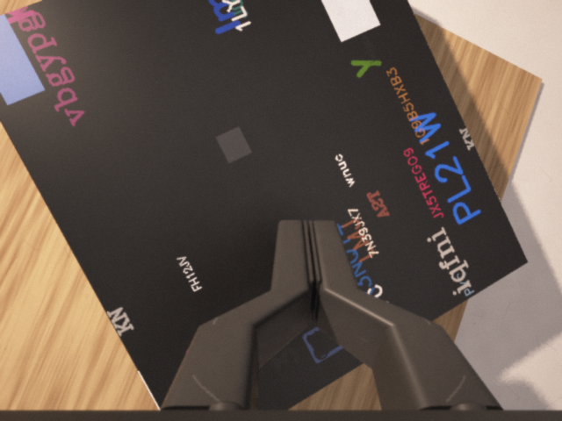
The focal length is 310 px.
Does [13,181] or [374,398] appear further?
[374,398]

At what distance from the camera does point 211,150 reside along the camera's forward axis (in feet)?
0.460

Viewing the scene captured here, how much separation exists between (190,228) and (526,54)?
0.258 m

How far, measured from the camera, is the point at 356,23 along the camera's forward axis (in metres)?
0.151

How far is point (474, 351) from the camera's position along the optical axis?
20.8 cm

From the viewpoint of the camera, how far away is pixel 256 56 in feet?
0.472

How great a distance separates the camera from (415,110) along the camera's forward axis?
15.5 centimetres

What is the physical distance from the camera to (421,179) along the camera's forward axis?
0.509 ft

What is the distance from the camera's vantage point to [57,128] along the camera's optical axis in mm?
131

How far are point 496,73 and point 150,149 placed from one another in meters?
0.230

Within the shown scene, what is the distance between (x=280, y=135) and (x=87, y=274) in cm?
10.6

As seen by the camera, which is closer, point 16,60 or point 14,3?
point 16,60

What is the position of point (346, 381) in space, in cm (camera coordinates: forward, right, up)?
(19.3, 4.1, -10.8)

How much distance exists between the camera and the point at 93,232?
0.435ft

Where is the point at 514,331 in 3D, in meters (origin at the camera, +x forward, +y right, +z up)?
(0.213, 0.162, -0.085)

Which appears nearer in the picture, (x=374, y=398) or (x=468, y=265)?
(x=468, y=265)

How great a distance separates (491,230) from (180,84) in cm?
17.1
